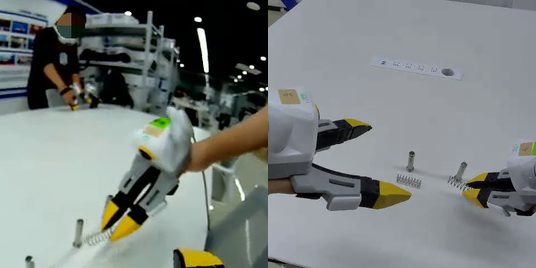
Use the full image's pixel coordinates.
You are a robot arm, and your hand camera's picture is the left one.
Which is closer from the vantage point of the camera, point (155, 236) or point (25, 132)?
point (155, 236)

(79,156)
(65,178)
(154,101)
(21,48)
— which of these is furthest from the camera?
(154,101)

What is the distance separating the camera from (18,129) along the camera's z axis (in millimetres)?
792

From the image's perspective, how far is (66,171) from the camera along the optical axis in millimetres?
514

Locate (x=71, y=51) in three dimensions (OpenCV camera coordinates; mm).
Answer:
(-474, -710, 1476)

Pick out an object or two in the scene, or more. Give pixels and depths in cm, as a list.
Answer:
- table (44, 154): 59.0 cm

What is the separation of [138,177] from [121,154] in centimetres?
42.7

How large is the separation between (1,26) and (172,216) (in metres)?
2.573

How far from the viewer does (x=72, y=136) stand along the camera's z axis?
81.1cm

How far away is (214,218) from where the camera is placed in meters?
0.910

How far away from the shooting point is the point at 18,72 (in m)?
2.161

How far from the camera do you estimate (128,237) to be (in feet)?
1.080

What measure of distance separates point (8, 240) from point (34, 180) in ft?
0.687

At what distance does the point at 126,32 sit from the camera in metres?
2.565

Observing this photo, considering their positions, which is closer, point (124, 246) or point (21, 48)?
point (124, 246)

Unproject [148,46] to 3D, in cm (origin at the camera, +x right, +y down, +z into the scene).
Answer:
(23.2, -103.7, 218.0)

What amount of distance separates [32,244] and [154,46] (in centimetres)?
326.2

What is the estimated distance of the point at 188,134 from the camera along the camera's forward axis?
9.44 inches
